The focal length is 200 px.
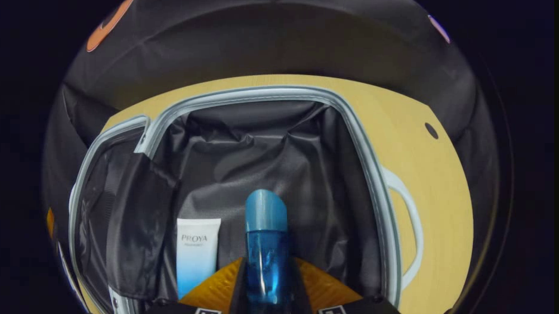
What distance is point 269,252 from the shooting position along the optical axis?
0.403ft

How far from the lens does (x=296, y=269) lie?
0.108m

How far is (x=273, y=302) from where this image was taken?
95 mm

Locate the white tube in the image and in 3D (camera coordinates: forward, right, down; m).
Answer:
[197, 254], at (0.166, -0.091, 0.120)

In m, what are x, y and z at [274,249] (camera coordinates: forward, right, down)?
(0.125, -0.003, 0.078)

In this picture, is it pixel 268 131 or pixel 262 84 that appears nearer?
pixel 268 131

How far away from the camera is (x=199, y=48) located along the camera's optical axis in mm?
362

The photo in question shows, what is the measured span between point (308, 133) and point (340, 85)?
25.0 centimetres

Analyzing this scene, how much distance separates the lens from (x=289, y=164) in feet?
0.763

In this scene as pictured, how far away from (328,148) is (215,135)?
0.507 feet

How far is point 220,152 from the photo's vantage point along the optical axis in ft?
0.810

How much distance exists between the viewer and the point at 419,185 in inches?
9.58

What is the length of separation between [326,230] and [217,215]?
0.407 ft

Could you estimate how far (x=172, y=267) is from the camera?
0.158 meters

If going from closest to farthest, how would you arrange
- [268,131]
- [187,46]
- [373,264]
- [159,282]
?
[373,264]
[159,282]
[268,131]
[187,46]

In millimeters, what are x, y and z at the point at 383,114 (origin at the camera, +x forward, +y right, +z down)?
(350, 222, -111)

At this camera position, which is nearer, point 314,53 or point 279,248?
point 279,248

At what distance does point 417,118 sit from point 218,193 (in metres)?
0.464

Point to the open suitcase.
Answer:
(363, 158)

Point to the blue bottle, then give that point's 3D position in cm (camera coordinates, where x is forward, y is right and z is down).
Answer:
[267,260], at (11.8, -0.8, 8.5)
